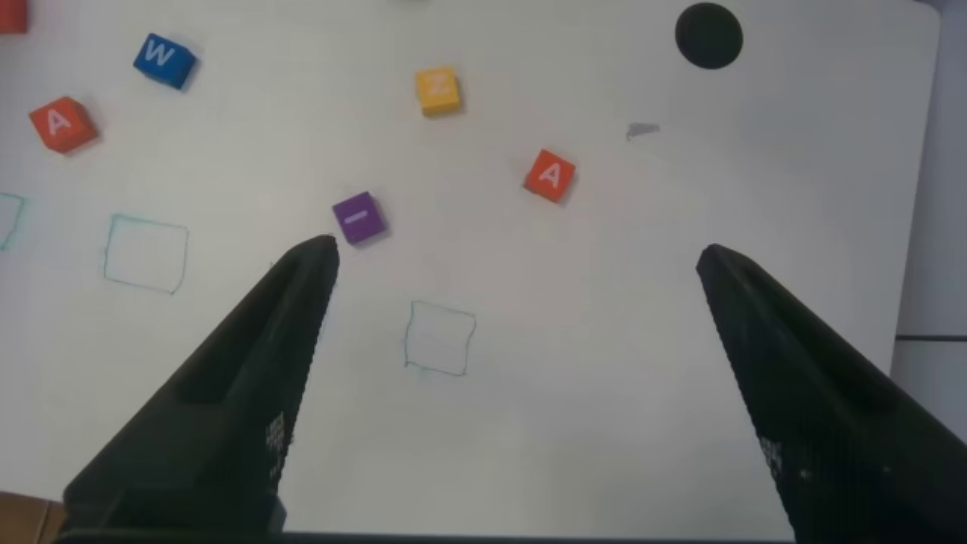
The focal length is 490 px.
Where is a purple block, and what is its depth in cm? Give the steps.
Pixel: (357, 213)
Endpoints: (350, 198), (368, 238)
Size in pixels = √((368 − 350)² + (238 − 198)²) = 44 px
True size ≈ 3.2 cm
Distance = focal length × true size / size in pixels = 490 × 3.2 / 44 = 35.6 cm
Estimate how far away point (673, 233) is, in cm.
39.5
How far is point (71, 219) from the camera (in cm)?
36.3
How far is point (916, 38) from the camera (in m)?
0.42
